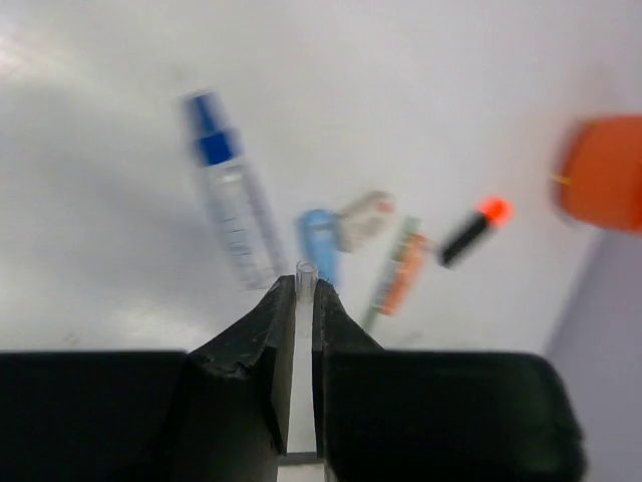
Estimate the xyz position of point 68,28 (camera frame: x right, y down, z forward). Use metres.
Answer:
(-0.125, -0.107, 0.192)

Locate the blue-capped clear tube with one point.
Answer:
[232, 202]

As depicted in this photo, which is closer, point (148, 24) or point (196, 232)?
point (148, 24)

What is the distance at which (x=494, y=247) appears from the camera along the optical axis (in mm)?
484

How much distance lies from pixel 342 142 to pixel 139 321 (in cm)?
19.4

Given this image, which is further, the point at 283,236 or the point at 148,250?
the point at 283,236

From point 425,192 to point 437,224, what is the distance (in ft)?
0.141

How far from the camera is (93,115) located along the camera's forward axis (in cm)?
20.8

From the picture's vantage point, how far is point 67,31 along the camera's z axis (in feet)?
0.631

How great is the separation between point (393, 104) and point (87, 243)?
0.816 ft

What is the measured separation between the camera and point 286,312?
0.358 feet

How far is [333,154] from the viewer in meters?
0.306

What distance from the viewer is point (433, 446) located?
30 millimetres

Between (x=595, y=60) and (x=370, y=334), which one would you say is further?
(x=595, y=60)

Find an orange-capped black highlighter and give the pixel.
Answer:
(472,228)

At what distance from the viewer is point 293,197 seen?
11.65 inches

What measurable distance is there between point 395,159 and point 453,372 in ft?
1.078

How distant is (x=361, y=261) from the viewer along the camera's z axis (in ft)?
1.168

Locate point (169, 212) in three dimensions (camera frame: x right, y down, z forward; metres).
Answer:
(-0.095, -0.020, 0.245)
